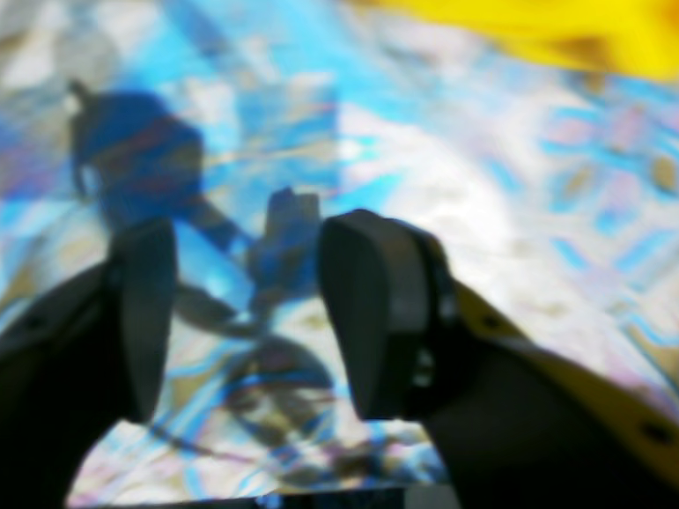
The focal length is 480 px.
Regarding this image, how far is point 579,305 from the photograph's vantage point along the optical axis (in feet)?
0.642

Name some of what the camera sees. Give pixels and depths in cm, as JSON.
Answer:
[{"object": "shirt", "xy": [585, 3], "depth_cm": 15.6}]

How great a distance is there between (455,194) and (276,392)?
10.2 cm

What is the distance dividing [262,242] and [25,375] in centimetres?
10.6

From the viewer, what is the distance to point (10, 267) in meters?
0.156

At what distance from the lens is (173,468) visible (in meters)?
0.197

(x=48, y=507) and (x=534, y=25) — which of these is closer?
(x=48, y=507)

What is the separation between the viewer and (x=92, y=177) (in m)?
0.150

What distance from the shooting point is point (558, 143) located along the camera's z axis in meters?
0.171

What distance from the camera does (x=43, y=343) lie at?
0.229ft

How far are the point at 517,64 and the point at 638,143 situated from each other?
52mm

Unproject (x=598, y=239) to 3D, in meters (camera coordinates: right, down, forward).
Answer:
(0.092, -0.005, 0.187)

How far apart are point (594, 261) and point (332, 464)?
13.2 cm

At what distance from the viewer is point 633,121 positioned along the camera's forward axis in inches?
6.80

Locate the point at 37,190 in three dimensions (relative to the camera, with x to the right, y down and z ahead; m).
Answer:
(-0.101, -0.022, 0.149)

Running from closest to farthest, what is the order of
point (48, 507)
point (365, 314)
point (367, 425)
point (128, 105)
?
1. point (48, 507)
2. point (365, 314)
3. point (128, 105)
4. point (367, 425)

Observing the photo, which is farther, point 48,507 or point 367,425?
point 367,425

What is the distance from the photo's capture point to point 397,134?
162 millimetres
